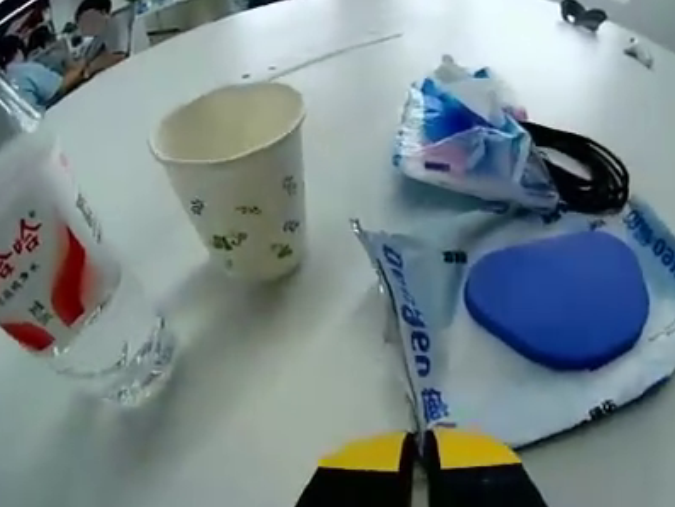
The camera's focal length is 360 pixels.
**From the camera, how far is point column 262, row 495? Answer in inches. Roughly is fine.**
About 4 in

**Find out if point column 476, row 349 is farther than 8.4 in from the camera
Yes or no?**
No

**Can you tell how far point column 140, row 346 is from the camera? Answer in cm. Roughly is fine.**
About 13 cm

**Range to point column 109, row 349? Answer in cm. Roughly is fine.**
About 11 cm

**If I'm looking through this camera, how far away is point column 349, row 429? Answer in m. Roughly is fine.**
About 0.13 m

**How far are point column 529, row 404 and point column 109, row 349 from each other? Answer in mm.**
About 166 mm

